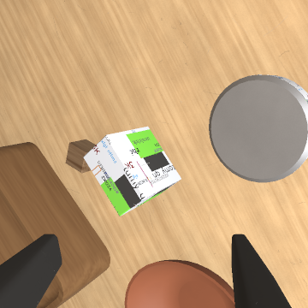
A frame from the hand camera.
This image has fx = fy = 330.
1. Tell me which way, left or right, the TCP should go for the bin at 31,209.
Should be left.
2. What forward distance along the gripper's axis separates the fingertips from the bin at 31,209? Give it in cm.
About 21.2 cm, forward only.
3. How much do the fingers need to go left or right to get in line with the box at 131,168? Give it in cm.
Close to 4.4 cm to the left.
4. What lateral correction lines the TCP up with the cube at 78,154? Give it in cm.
Around 11.9 cm to the left.
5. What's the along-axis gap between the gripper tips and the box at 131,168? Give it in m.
0.157 m ahead.
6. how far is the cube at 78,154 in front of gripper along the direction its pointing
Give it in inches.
8.9 in in the pointing direction.
